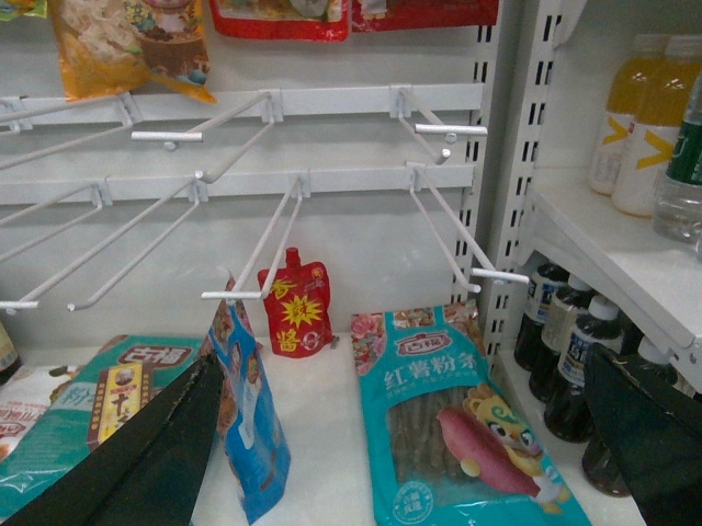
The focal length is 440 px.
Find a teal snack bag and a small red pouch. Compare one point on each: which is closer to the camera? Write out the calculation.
Teal snack bag: pixel (133, 367), depth ≈ 54.0 cm
Small red pouch: pixel (296, 304), depth ≈ 63.3 cm
Depths: 54.0 < 63.3
Answer: teal snack bag
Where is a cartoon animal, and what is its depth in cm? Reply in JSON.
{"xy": [484, 402], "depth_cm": 52.5}
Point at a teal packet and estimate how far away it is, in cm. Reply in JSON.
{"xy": [456, 459], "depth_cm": 45.8}
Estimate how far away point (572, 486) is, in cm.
53.4
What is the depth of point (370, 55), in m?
0.515
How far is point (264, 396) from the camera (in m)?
0.478
